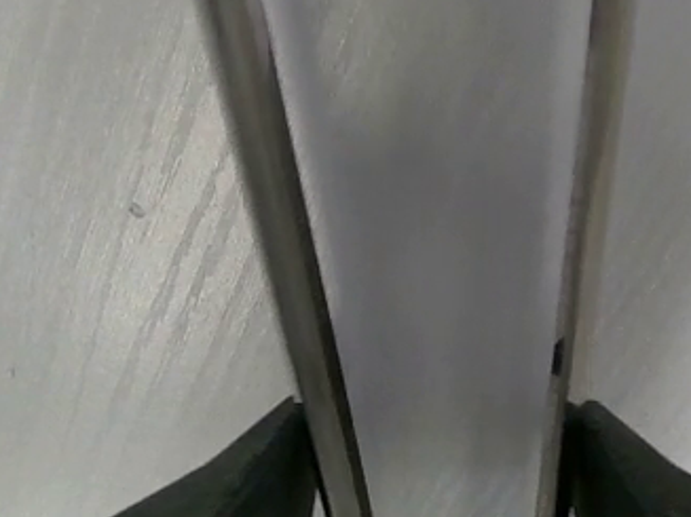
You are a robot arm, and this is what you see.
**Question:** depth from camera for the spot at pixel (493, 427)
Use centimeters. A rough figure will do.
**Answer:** Somewhere near 15cm.

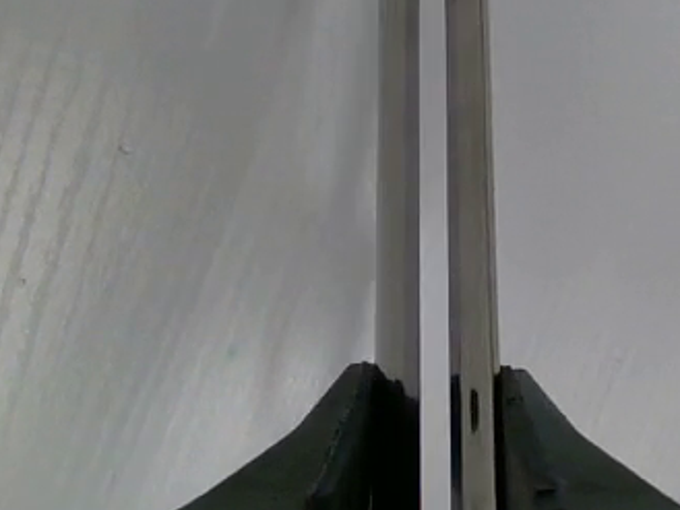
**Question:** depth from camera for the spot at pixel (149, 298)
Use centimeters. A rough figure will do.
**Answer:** Somewhere near 21cm.

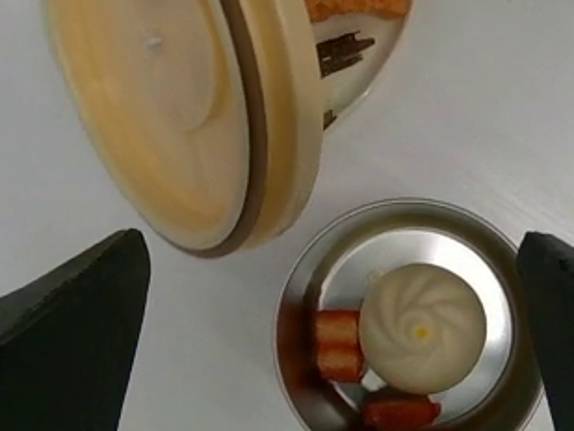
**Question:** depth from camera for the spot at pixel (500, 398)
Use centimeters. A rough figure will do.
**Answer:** Somewhere near 32cm.

